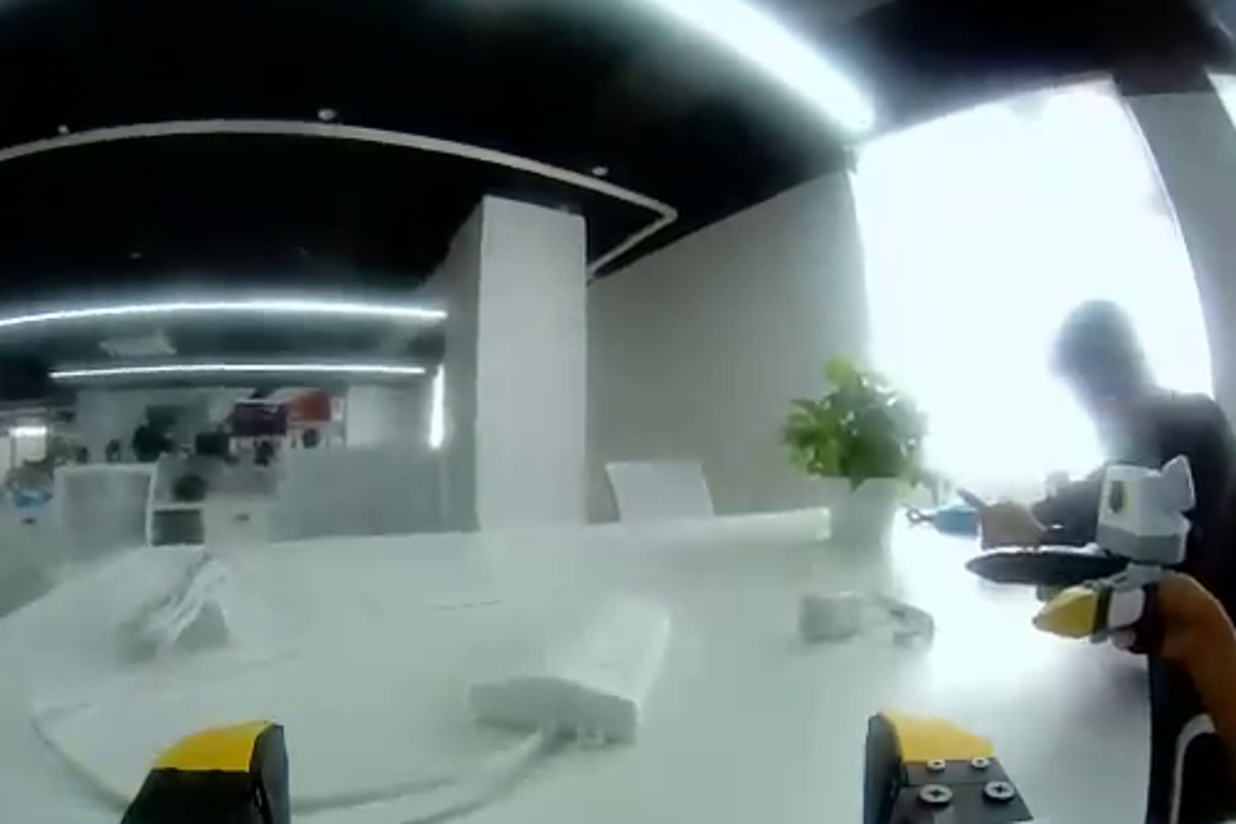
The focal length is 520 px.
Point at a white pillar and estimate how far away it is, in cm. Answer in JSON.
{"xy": [516, 260], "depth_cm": 303.5}
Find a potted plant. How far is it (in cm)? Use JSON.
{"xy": [854, 435], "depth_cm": 87.8}
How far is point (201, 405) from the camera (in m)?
3.611
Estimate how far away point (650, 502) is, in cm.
156.4
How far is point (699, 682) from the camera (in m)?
0.322
